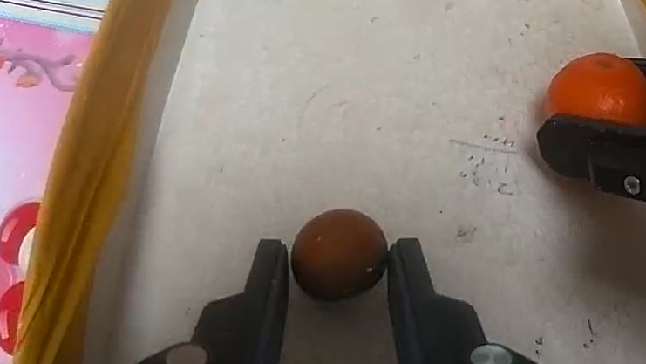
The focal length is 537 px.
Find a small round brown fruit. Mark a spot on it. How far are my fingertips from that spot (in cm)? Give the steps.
Where the fingertips would meet: pixel (334, 256), depth ≈ 13.1 cm
Small round brown fruit: pixel (340, 254), depth ≈ 11.4 cm
Ahead = object depth − fingertip depth = 11.4 − 13.1 = -1.7 cm
Right of the fingertips ≈ 0.1 cm
Down from the fingertips ≈ -0.5 cm
Distance = √(ahead² + right² + down²) = √((-1.7)² + 0.1² + (-0.5)²) = 1.8 cm
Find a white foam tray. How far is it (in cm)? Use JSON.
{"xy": [388, 5], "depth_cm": 19.6}
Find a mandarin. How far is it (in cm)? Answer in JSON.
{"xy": [602, 88], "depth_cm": 14.3}
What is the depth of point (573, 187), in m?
0.158
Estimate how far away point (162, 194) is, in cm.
14.2
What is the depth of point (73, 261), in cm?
9.7
